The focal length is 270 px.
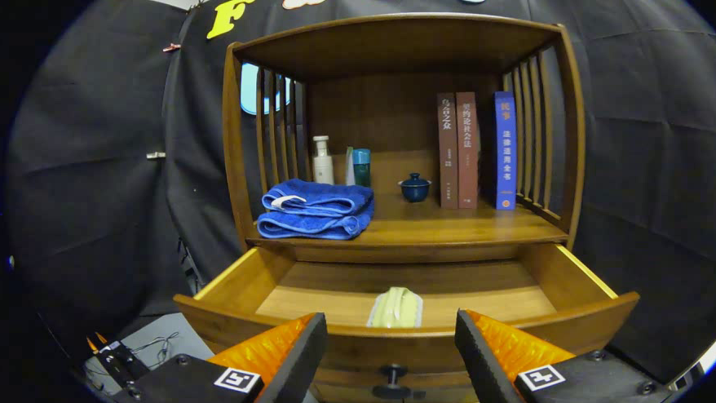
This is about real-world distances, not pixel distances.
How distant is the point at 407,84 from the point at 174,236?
4.458 ft

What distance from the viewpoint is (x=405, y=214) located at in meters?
0.503

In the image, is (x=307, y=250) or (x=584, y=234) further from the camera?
(x=584, y=234)

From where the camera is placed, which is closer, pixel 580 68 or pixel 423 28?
pixel 423 28

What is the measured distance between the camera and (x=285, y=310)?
38.3cm

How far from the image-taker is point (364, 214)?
46.6 centimetres

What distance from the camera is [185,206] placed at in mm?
1167

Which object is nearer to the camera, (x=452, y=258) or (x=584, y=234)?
(x=452, y=258)

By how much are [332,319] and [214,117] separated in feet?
3.671

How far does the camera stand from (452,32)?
1.043 feet

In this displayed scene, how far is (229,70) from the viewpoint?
0.352m

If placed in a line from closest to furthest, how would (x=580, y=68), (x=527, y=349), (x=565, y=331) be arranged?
1. (x=527, y=349)
2. (x=565, y=331)
3. (x=580, y=68)

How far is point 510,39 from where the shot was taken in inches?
12.07

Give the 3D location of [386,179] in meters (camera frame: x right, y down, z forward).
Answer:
(0.074, -0.067, 0.690)

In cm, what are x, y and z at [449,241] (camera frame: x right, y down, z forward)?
(12.9, 6.6, 35.9)

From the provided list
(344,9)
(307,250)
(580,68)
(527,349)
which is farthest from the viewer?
(344,9)

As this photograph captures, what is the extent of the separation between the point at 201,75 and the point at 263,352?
4.580ft

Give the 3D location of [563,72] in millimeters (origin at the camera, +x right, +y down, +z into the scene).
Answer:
(290, -224, 257)

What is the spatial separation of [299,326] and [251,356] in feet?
0.122

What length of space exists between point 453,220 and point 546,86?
1.080 ft

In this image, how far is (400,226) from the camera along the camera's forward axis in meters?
0.444

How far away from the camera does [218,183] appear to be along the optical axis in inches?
44.90

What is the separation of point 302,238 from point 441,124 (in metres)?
0.350
